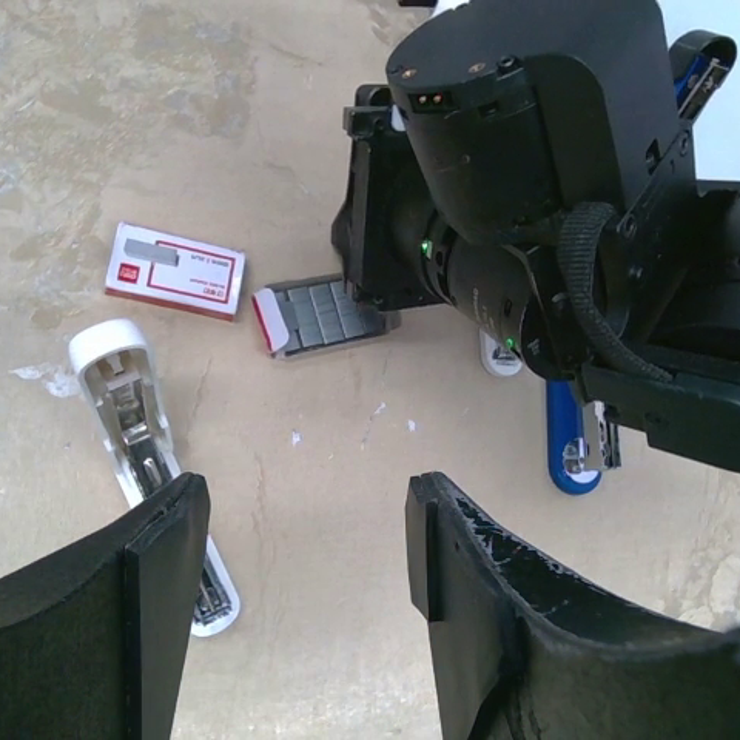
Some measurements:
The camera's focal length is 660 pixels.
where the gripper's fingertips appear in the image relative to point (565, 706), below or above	Above
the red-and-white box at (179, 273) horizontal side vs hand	Left
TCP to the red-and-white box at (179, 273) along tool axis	0.195 meters
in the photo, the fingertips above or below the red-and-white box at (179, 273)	Below
